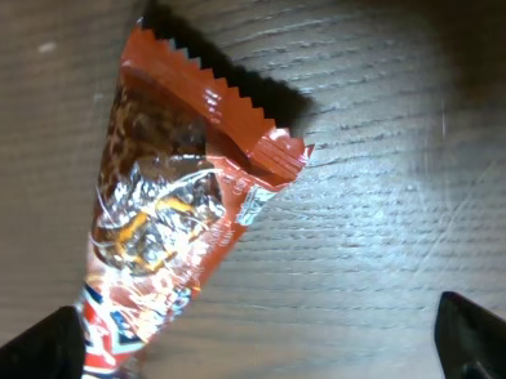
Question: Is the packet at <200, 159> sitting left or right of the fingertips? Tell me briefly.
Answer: To grasp the packet at <200, 159>, the jaws have to slide left.

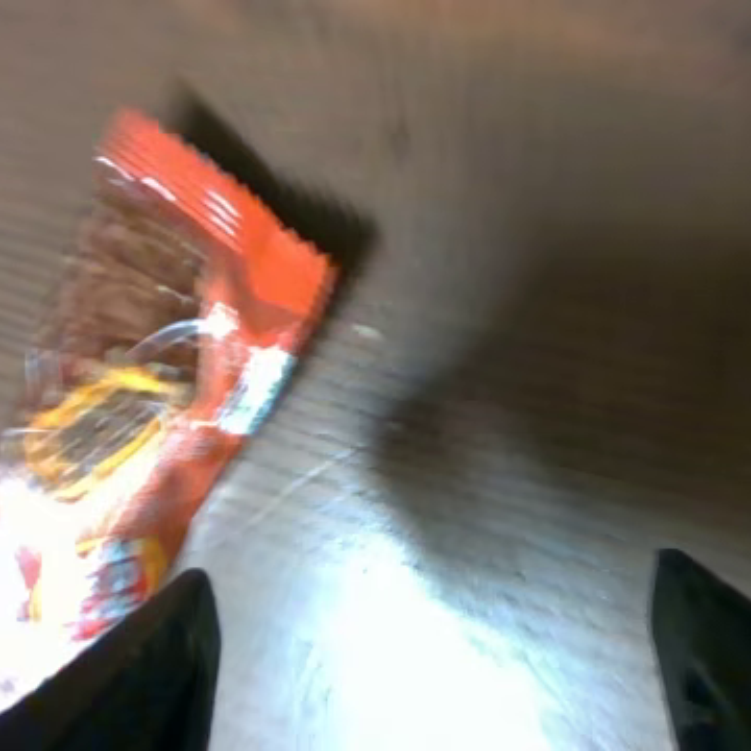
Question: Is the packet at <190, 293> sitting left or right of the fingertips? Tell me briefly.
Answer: To grasp the packet at <190, 293>, the jaws have to slide left.

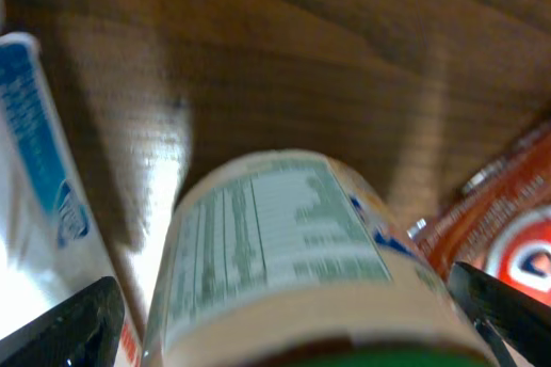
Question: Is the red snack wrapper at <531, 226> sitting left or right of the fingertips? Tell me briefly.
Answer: To grasp the red snack wrapper at <531, 226>, the jaws have to slide right.

